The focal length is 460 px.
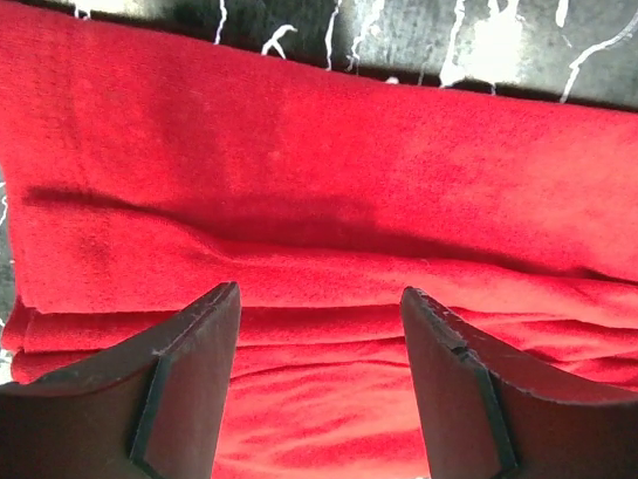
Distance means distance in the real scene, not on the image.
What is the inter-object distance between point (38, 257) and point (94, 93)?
6.1 centimetres

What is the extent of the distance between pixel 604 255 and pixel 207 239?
175mm

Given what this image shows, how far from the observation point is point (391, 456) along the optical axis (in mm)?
258

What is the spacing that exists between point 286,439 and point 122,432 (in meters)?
0.187

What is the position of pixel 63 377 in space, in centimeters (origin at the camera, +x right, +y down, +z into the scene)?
(-3.9, 2.1, 7.1)

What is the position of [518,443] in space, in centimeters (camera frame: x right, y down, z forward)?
(2.8, 2.8, 6.3)

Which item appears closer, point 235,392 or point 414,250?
point 414,250

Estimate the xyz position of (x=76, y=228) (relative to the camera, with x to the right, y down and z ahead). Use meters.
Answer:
(-0.080, -0.003, 0.150)

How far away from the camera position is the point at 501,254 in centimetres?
19.3

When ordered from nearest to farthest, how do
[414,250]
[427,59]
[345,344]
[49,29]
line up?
[49,29]
[427,59]
[414,250]
[345,344]

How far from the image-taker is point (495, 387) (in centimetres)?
7.2

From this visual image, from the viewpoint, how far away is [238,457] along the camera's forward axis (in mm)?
236

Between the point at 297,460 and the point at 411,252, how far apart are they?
138mm

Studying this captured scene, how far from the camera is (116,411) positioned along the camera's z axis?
6.4cm

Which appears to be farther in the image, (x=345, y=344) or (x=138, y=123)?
(x=345, y=344)

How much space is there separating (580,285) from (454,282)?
6.9 cm

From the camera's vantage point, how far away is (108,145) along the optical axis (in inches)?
5.47

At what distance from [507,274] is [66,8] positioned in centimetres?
18.0

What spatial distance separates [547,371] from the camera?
79 millimetres

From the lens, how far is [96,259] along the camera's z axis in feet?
0.515

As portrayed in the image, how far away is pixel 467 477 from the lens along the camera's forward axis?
0.275 feet

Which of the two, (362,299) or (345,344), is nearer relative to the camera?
(362,299)

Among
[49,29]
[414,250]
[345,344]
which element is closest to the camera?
[49,29]
